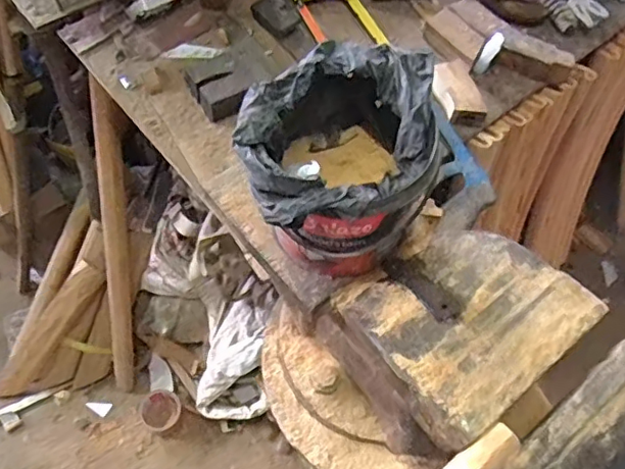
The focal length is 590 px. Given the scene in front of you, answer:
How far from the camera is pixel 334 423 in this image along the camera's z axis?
1.805 ft

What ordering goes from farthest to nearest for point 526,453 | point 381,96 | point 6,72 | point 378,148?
point 6,72 → point 378,148 → point 381,96 → point 526,453

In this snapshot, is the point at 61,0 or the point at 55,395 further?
the point at 55,395

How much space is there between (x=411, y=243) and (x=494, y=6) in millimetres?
528

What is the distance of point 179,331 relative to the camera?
1.203m

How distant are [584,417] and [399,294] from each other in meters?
0.146

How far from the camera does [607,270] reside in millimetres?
1528

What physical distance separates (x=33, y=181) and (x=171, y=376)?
501 millimetres

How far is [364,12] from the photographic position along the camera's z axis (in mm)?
827

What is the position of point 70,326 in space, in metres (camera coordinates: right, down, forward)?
(-0.506, 0.194, 1.230)

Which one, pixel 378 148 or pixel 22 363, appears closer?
pixel 378 148

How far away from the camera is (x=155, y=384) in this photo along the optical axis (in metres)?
1.274

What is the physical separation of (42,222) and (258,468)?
2.314 feet

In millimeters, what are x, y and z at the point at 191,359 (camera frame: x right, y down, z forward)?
(-257, 265, 1244)

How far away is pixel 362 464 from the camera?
55.3 cm

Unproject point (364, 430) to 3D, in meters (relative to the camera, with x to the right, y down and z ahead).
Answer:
(0.048, 0.183, 0.546)

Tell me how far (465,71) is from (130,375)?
930 millimetres

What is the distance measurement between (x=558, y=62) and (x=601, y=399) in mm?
548

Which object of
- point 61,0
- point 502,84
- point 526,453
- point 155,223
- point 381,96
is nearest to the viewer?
point 526,453

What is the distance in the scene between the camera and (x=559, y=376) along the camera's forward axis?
151.8 cm

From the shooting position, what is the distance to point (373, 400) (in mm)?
551

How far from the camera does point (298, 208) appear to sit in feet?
1.178
